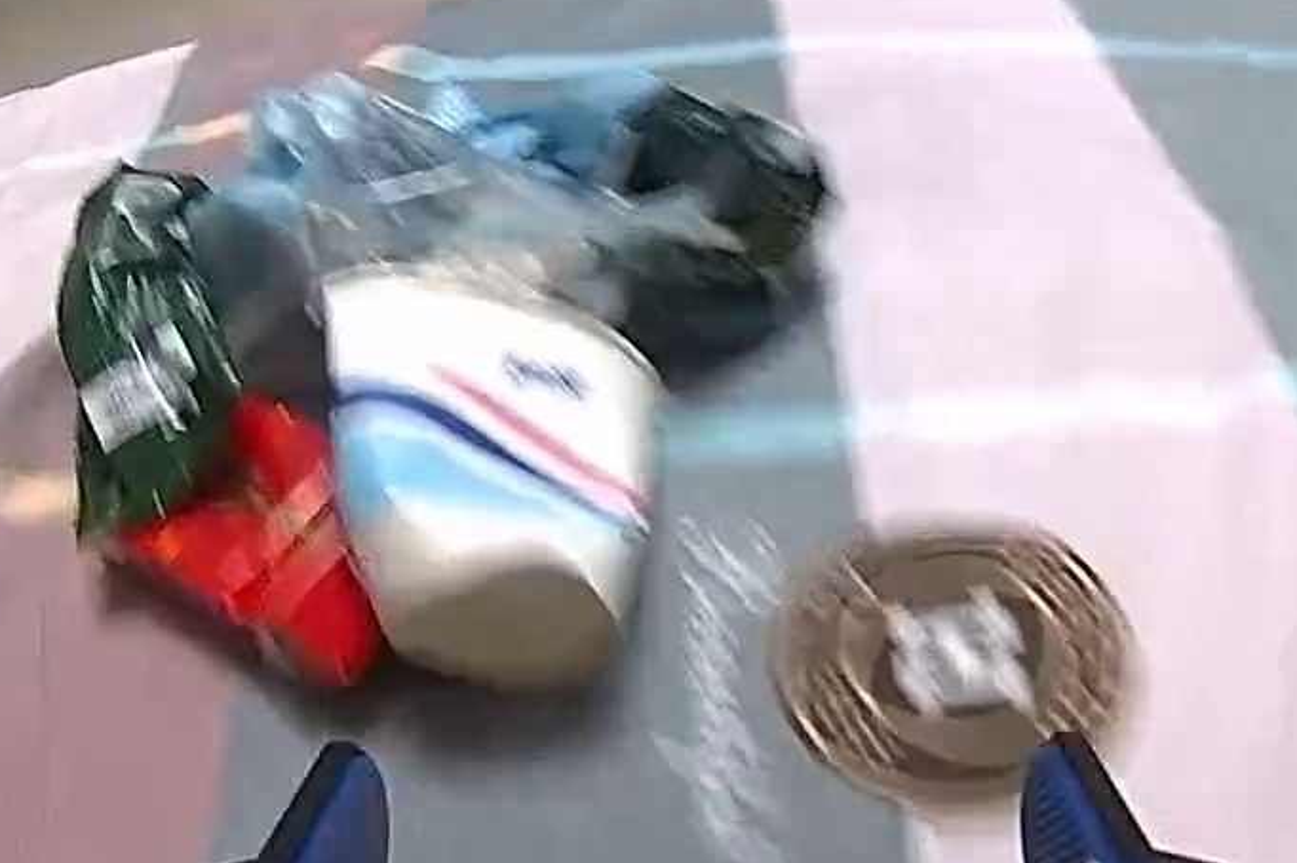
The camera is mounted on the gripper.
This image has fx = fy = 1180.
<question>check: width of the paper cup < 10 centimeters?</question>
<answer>Yes.</answer>
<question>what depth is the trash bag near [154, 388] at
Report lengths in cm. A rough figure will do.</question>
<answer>28 centimeters.</answer>
